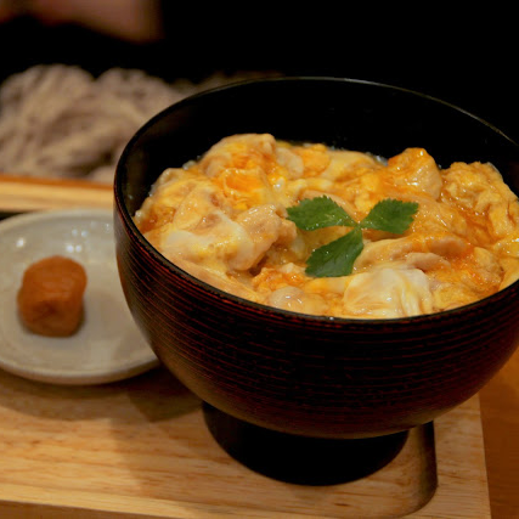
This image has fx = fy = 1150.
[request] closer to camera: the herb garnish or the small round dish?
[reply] herb garnish
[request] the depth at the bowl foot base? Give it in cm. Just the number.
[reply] 39.4
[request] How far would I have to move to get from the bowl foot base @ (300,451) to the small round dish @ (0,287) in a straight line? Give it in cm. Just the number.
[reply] 14.9
